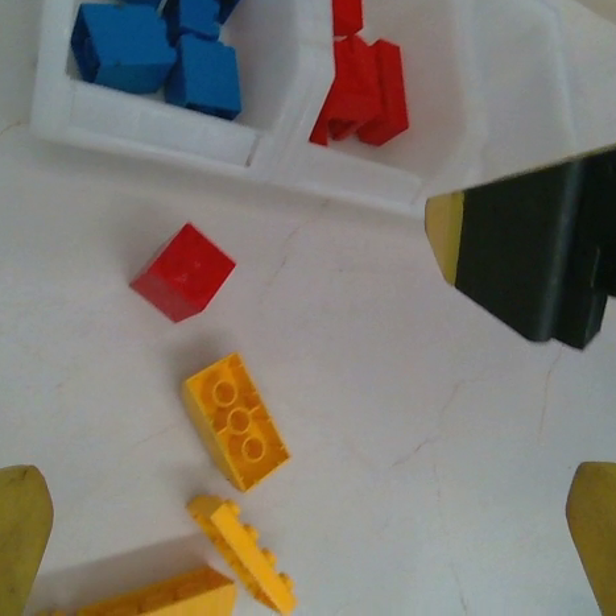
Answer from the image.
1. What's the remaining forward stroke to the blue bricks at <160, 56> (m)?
Approximately 0.219 metres
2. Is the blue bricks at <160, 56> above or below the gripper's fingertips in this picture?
Above
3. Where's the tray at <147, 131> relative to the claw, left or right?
Left
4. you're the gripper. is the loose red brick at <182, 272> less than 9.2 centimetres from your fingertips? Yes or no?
No
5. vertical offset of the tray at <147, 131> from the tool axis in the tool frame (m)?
Up by 0.037 metres
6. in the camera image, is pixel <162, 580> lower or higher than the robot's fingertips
Lower
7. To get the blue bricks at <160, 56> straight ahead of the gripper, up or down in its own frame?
Up
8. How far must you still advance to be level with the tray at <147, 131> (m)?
Approximately 0.186 metres
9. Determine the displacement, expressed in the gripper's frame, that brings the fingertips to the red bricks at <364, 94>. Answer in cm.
Right by 3.9 centimetres; up by 4.6 centimetres; forward by 28.9 centimetres
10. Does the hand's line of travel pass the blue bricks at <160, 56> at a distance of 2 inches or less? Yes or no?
No
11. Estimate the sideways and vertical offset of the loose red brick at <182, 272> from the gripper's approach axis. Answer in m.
Left by 0.057 metres; down by 0.021 metres
